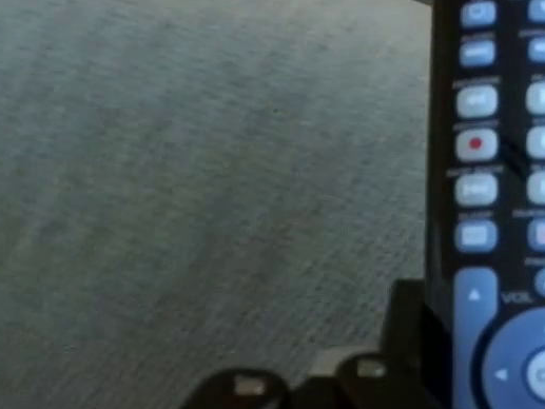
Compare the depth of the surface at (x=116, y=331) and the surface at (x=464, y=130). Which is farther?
the surface at (x=116, y=331)

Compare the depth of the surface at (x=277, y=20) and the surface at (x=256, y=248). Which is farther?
the surface at (x=277, y=20)

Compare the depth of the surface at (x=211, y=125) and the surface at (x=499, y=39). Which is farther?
the surface at (x=211, y=125)

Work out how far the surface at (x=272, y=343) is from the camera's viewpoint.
22.8 cm

